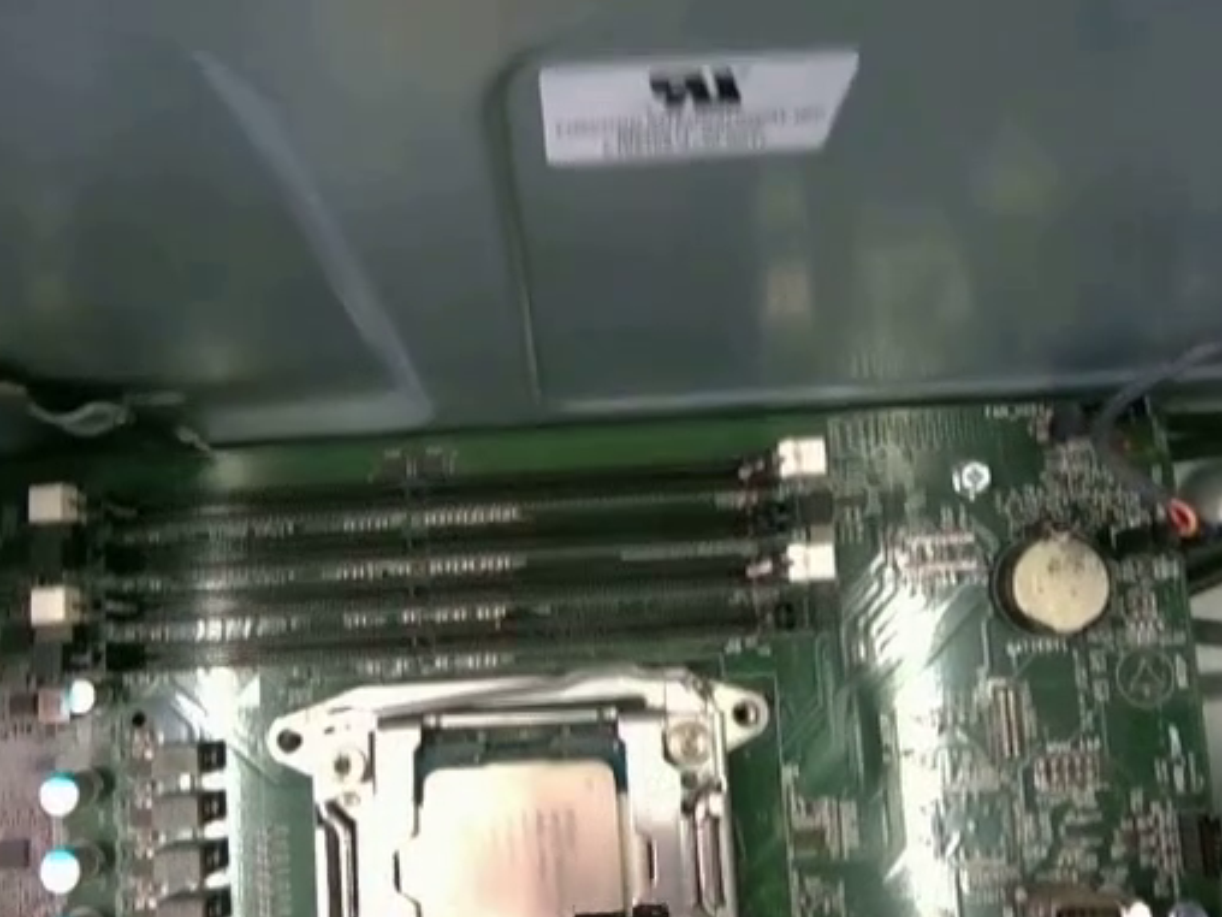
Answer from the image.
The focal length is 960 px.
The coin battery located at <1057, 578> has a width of 2.4 cm.
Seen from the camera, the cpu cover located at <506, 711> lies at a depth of 19.4 cm.
